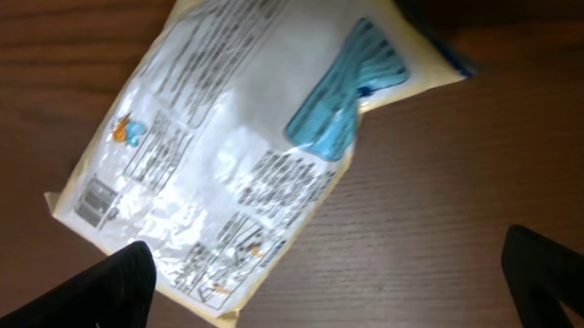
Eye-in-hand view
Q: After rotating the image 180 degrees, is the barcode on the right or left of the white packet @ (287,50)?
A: Right
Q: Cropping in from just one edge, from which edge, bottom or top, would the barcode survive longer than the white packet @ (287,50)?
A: Top
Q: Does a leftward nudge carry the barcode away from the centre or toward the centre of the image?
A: Away from the centre
